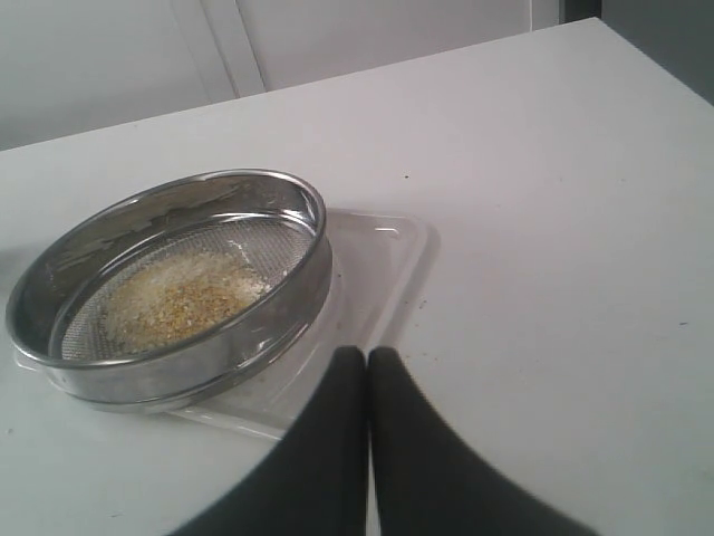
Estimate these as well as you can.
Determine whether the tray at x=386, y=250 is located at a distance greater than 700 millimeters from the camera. No.
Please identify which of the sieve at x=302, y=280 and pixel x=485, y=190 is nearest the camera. The sieve at x=302, y=280.
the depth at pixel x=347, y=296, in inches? Around 15.2 inches.
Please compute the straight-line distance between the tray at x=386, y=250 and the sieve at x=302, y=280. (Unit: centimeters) Around 9.2 centimeters.
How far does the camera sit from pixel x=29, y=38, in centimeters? Around 83.2 centimeters.
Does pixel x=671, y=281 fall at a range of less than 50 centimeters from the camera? Yes.
